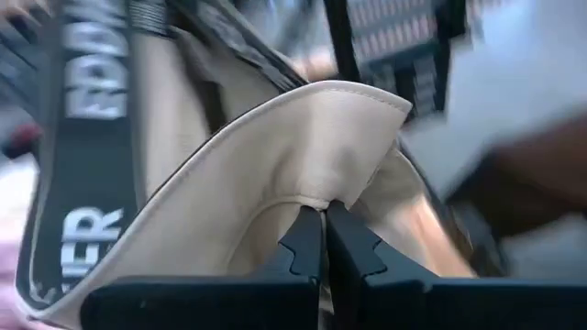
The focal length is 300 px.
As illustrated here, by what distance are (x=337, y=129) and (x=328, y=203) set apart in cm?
2.9

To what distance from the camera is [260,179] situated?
0.403ft

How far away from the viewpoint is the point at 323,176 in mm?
112

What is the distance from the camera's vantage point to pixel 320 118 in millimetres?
116

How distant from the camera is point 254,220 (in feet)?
0.413

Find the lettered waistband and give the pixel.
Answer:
(87, 165)

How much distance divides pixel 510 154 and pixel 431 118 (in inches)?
7.70

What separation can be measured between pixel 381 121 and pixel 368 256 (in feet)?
0.214

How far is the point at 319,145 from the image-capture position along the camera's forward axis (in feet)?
0.378

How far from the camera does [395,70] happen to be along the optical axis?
2.183 ft

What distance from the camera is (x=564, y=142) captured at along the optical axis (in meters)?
0.572

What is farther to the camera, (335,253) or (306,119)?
(306,119)

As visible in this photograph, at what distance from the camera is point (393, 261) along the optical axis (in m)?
0.064

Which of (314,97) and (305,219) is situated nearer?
(305,219)

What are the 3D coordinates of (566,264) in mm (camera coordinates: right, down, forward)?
(717, 256, 780)

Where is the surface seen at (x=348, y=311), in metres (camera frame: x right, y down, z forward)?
(0.013, 0.035, 0.072)

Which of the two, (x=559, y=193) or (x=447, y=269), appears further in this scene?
(x=559, y=193)

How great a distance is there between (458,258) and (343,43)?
1.422 feet
